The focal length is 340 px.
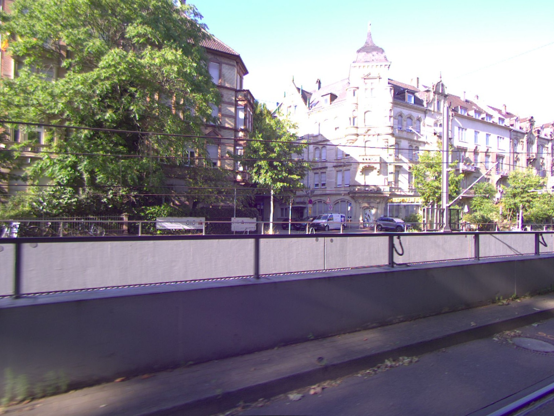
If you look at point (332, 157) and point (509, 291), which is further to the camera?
point (332, 157)

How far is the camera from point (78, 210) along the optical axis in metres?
21.1

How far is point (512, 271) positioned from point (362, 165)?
124ft

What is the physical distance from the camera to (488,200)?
48.0m

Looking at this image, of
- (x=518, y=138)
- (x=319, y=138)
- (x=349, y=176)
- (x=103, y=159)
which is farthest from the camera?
(x=518, y=138)

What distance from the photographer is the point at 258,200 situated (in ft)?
170

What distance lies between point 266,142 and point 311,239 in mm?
11885

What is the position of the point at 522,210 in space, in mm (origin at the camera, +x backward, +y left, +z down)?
(-50534, -36301, 385)

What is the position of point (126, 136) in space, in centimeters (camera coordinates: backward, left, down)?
(-2206, 973, -446)

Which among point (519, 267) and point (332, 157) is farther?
point (332, 157)

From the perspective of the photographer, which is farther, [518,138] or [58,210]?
[518,138]

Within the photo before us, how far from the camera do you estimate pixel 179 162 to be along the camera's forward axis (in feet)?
84.3

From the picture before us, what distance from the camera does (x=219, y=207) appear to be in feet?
83.5

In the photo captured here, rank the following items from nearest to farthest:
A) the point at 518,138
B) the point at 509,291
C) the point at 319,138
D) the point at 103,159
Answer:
the point at 509,291 < the point at 103,159 < the point at 319,138 < the point at 518,138

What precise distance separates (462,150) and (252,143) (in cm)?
4220

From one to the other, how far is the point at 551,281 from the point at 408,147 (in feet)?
136

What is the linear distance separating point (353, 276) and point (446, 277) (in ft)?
32.7

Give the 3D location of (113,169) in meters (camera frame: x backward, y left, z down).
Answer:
(-20.04, 9.61, -2.17)

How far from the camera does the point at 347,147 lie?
43590mm

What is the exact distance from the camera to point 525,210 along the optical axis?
50.9m

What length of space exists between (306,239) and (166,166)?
768 inches

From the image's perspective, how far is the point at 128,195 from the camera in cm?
2786

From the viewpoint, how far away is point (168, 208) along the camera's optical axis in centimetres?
2339
